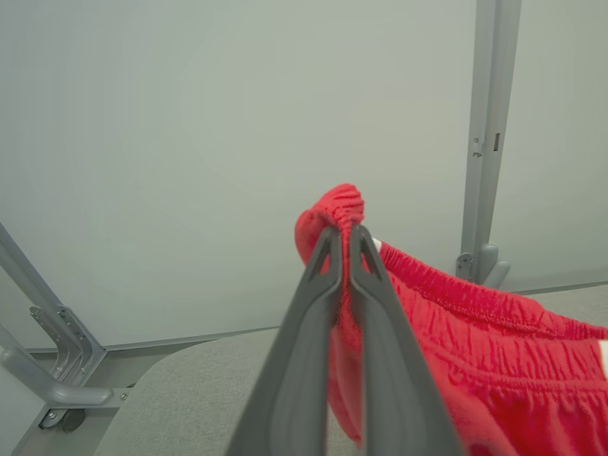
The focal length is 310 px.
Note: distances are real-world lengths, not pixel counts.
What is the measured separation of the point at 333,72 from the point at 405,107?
0.365 ft

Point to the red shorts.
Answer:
(500,329)

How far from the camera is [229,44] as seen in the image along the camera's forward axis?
0.401 metres

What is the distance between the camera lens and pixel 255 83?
427 millimetres

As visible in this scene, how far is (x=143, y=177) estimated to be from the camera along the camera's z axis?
0.511 meters

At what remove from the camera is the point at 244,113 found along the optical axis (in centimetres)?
44.9

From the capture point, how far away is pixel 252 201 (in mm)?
524

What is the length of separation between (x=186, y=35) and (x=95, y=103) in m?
0.167

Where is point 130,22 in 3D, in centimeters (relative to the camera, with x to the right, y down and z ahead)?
(-21.4, -25.4, 38.5)

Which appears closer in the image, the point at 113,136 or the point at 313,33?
the point at 313,33

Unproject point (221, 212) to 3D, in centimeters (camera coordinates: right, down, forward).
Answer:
(-13.7, -2.6, 53.9)

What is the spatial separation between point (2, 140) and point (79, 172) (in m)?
0.111

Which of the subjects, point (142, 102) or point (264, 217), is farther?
point (264, 217)

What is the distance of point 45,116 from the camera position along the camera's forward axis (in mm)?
458

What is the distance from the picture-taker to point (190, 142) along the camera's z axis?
476 mm

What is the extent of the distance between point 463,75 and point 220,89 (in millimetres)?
335

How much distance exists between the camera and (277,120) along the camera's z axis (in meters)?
0.449
